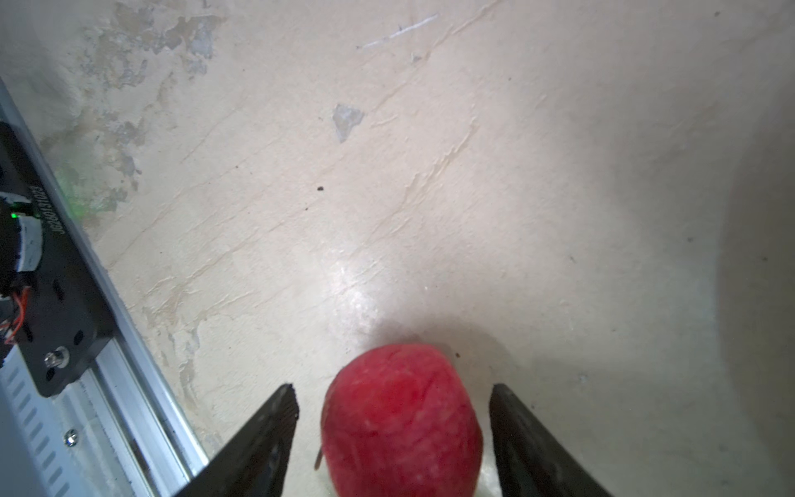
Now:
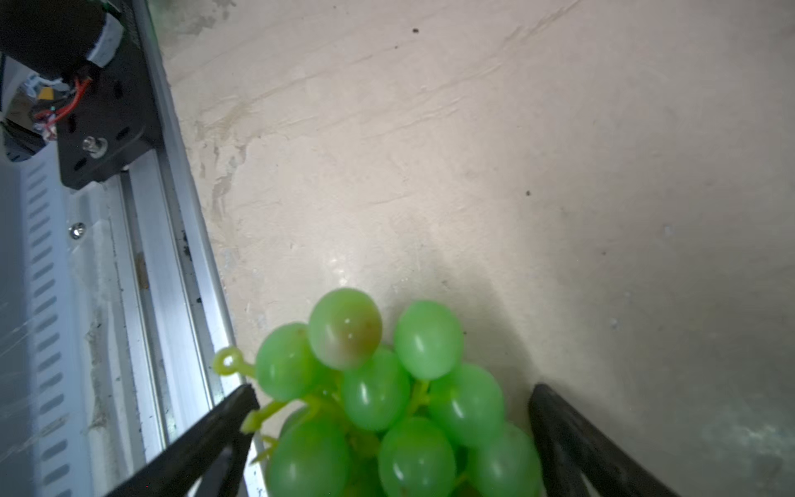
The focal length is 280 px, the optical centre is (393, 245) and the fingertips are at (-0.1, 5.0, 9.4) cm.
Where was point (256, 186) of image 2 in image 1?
[217, 371]
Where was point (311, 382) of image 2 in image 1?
out of view
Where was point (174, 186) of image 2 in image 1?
[144, 375]
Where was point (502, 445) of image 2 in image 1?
out of view
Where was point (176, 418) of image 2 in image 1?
out of view
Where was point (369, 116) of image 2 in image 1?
[300, 288]
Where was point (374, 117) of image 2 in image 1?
[305, 288]
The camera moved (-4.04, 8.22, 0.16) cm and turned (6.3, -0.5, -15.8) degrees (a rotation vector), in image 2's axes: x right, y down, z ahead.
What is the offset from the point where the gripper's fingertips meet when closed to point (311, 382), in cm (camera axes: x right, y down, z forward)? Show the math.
Match in image 1: out of view, so can't triangulate
Depth ≈ 7.8 cm
Right of the camera ≈ -2.3 cm
Down from the camera ≈ 3.6 cm
Offset = (right, down, depth) − fingertips = (-2.3, 3.6, 7.8) − (-0.1, 5.0, 9.4) = (-2.2, -1.4, -1.6) cm
Between the fingers? no
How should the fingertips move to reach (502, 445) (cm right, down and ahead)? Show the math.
Match in image 1: out of view, so can't triangulate
Depth ≈ 7.5 cm
Right of the camera ≈ 3.0 cm
Down from the camera ≈ 5.0 cm
Offset = (right, down, depth) − fingertips = (3.0, 5.0, 7.5) − (-0.1, 5.0, 9.4) = (3.1, 0.0, -1.9) cm
Between the fingers? maybe
